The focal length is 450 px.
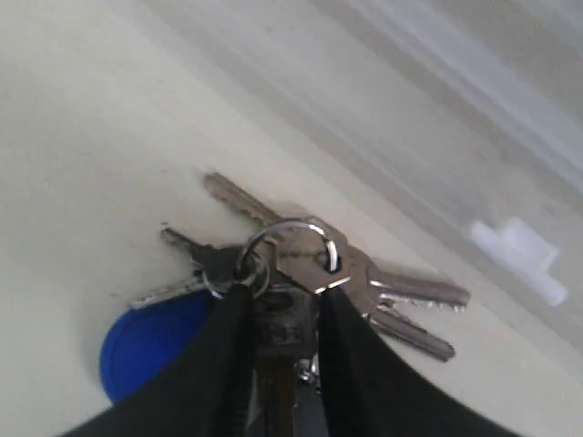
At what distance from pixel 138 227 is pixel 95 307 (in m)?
0.025

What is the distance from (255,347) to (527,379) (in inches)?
3.62

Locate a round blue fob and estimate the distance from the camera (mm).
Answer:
(150,346), 120 mm

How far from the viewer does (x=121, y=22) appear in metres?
0.148

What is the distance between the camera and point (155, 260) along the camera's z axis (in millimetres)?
131

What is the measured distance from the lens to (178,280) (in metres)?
0.131

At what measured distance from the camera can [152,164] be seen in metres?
0.138

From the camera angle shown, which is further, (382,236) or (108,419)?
(382,236)

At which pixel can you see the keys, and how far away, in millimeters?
(310, 259), 126 millimeters

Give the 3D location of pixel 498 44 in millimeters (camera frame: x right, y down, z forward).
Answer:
(80, -60, 174)

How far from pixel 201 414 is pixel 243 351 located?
0.095ft

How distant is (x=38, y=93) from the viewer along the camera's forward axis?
0.137 meters

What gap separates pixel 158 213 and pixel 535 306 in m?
0.125

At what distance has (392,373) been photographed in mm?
78

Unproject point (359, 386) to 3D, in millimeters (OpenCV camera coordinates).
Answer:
(11, 30, 73)

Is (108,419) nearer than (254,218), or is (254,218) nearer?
(108,419)

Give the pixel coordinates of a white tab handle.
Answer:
[519,256]

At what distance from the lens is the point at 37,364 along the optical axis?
0.389ft

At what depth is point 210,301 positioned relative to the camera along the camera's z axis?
0.126 m

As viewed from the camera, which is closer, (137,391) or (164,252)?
(137,391)
